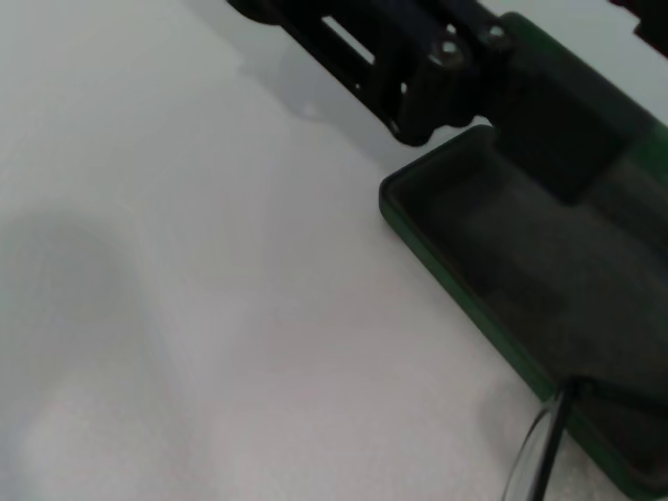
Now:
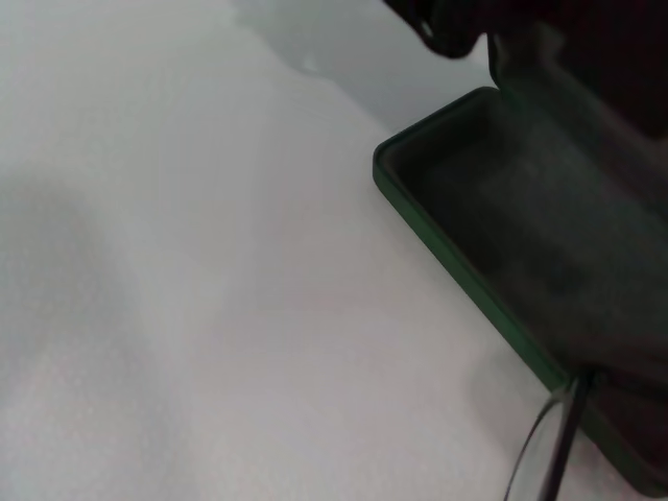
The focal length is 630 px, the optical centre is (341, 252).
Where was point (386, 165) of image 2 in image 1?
[391, 197]
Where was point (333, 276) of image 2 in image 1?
[344, 299]
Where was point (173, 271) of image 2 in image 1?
[197, 297]
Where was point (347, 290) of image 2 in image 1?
[356, 312]
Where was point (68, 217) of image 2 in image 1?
[101, 248]
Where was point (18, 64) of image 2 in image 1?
[53, 108]
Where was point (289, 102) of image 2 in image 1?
[302, 141]
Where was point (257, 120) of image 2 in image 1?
[272, 157]
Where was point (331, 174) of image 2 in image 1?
[341, 206]
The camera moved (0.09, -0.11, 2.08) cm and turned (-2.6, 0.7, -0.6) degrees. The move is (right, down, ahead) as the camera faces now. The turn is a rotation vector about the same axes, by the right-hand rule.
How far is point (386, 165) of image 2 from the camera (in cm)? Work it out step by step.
In image 1: (391, 197)
Lens distortion: small
Without the rotation = (391, 197) rotated by (2.6, -0.7, 0.6) degrees = (384, 169)
Parallax in y = 169 − 165 = 4 px, too small to triangulate
Depth by eye ≈ 24.0 cm
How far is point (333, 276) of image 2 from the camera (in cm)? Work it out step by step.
In image 1: (344, 299)
Lens distortion: small
Without the rotation = (344, 299) rotated by (2.6, -0.7, 0.6) degrees = (336, 270)
Parallax in y = 270 − 276 = -6 px, too small to triangulate
Depth by eye ≈ 23.4 cm
